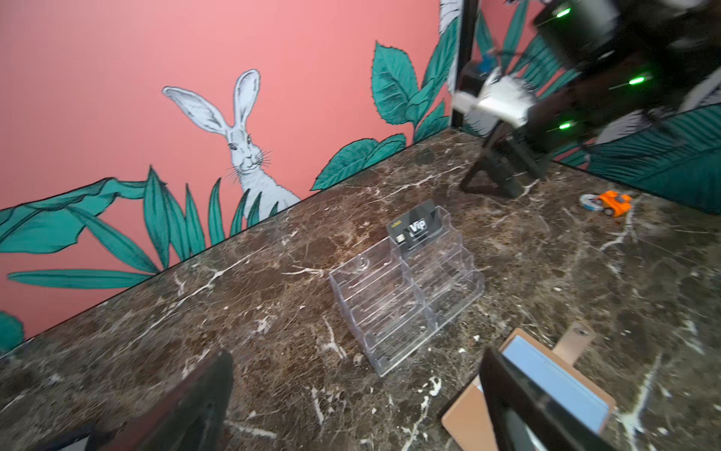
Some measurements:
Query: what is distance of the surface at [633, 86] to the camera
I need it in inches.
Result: Around 8.6in.
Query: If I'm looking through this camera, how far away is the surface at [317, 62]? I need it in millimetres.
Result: The camera is 549mm from the surface at [317, 62].
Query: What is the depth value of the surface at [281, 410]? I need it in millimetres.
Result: Somewhere near 312mm.
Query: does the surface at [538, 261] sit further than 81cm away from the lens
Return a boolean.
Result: False
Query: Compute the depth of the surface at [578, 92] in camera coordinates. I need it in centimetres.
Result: The depth is 24.9cm.
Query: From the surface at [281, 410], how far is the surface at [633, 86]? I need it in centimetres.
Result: I'd say 47.6cm.
